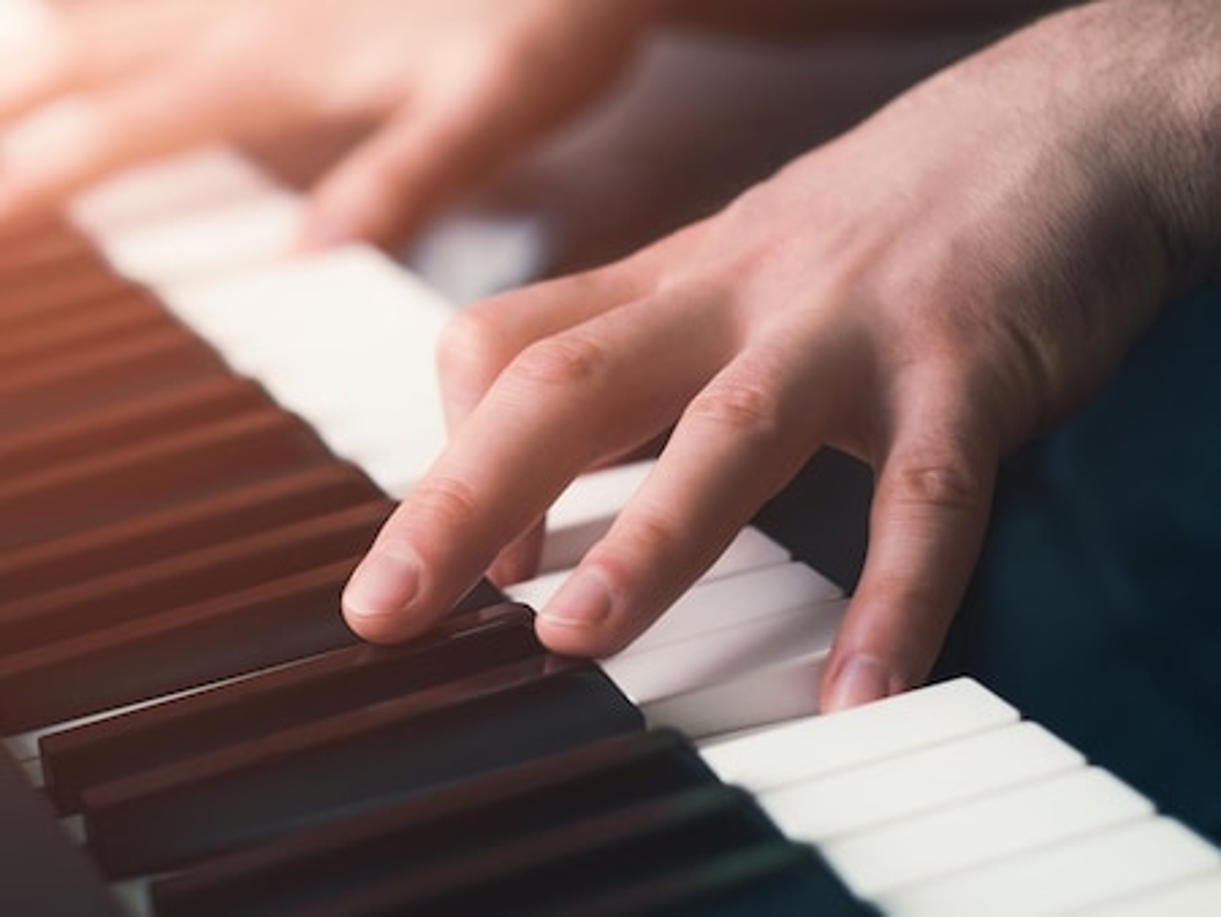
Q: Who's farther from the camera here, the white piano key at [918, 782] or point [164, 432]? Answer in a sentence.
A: Of the white piano key at [918, 782] and point [164, 432], the one with the larger depth is point [164, 432].
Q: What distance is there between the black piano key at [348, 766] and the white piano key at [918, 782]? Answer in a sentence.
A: A string stretched from the black piano key at [348, 766] to the white piano key at [918, 782] would measure 8.6 cm.
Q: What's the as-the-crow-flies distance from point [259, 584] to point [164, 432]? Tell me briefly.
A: As the crow flies, point [259, 584] to point [164, 432] is 7.7 cm.
